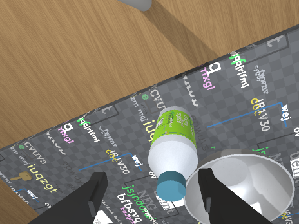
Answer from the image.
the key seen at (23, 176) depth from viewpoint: 416 mm
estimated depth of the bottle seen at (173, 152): 196 mm
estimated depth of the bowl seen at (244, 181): 333 mm
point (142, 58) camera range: 1064 mm
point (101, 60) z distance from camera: 1112 mm
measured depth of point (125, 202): 414 mm
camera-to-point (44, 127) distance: 1396 mm
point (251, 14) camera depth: 875 mm
